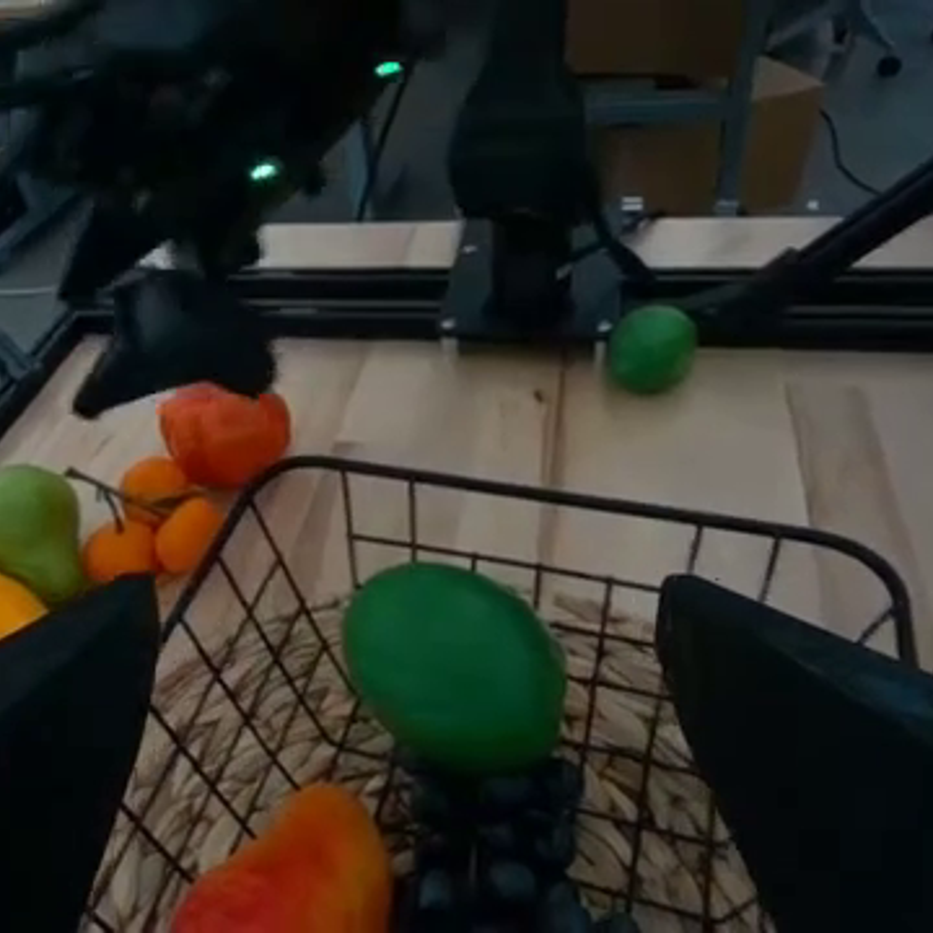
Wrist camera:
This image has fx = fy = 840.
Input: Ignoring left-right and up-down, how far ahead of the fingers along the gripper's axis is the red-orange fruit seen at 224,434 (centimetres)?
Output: 37.4 cm
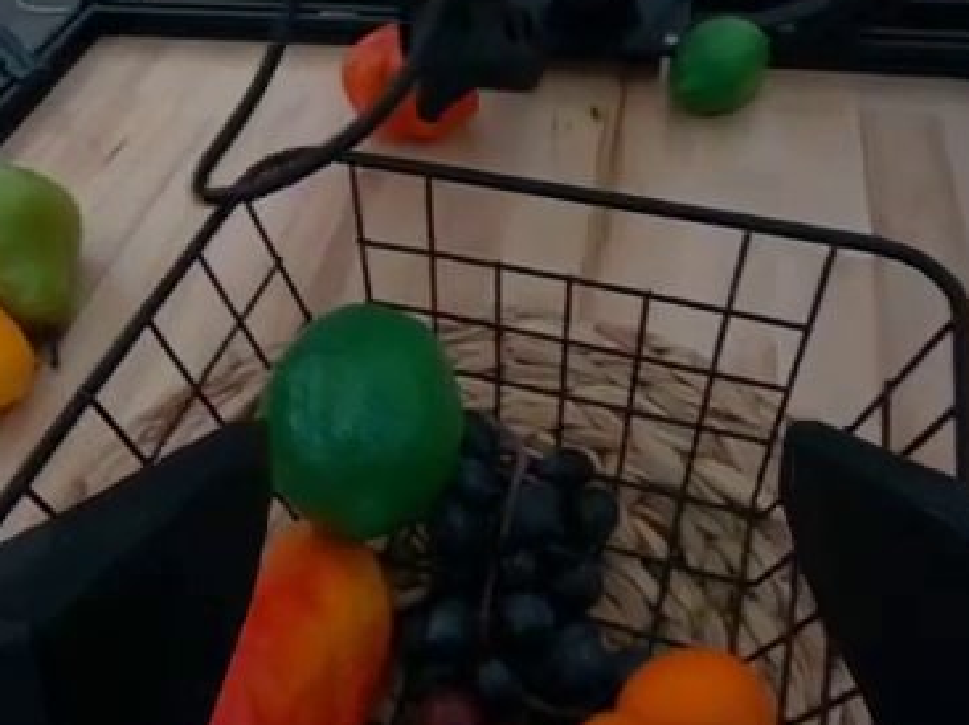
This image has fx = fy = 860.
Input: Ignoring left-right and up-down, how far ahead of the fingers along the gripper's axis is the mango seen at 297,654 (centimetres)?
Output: 9.1 cm
